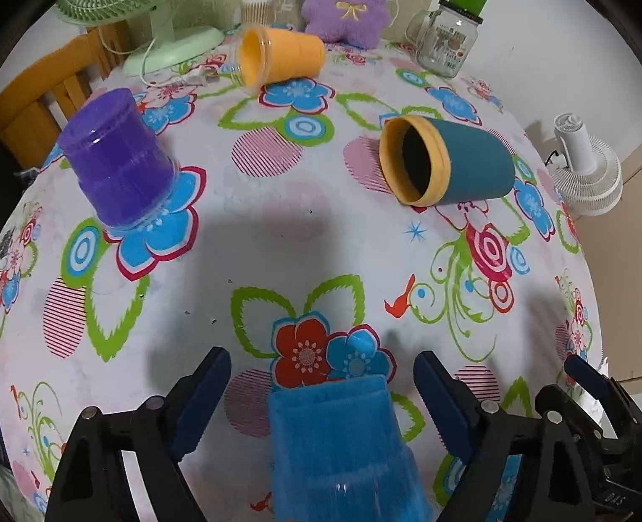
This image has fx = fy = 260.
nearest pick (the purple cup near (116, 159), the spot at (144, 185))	the purple cup near (116, 159)
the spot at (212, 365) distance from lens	9 cm
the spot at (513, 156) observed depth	25 cm
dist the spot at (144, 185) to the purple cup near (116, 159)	3 cm
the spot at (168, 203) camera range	15 cm
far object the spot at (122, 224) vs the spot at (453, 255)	the spot at (453, 255)
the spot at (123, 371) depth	11 cm
